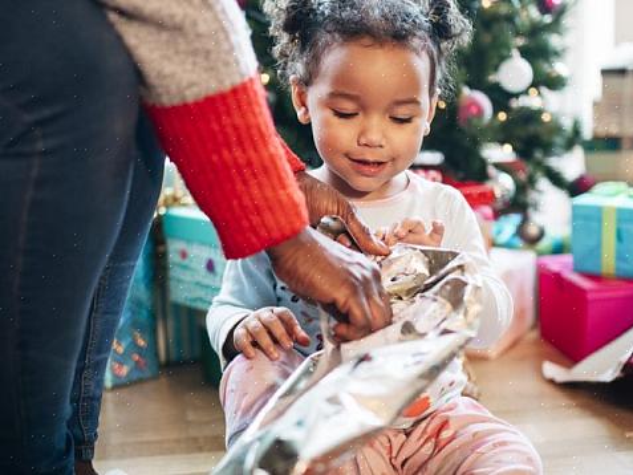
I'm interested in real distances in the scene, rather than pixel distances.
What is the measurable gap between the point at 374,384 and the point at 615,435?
31.4 inches

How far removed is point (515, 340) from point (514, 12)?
732 mm

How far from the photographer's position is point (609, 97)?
8.41 feet

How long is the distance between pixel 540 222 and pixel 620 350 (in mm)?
902

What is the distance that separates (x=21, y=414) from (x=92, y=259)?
0.41 ft

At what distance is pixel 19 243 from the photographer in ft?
2.14

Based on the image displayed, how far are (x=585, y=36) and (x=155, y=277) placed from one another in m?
1.84

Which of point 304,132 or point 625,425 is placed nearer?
point 625,425

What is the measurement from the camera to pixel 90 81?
2.12 ft

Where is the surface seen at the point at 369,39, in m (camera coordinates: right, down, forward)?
(0.06, -0.22, 1.06)

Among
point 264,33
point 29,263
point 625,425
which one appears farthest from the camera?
point 264,33

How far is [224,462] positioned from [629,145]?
2.12m

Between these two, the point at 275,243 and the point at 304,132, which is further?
the point at 304,132

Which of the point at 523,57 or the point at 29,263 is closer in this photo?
the point at 29,263

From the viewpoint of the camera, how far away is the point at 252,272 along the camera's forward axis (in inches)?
43.1

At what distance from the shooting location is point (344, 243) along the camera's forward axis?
915 millimetres

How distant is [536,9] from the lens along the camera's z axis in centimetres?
213

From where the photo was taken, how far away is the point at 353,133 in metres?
1.06

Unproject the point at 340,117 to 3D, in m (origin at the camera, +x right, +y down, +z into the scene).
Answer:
(0.03, -0.14, 1.07)

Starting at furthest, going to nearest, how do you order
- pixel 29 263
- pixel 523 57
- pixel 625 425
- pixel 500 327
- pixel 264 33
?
pixel 523 57, pixel 264 33, pixel 625 425, pixel 500 327, pixel 29 263

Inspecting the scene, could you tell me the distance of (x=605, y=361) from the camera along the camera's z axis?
1.56 meters

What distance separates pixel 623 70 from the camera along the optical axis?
100 inches

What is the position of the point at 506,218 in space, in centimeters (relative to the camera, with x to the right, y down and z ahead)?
(44, -4, 215)
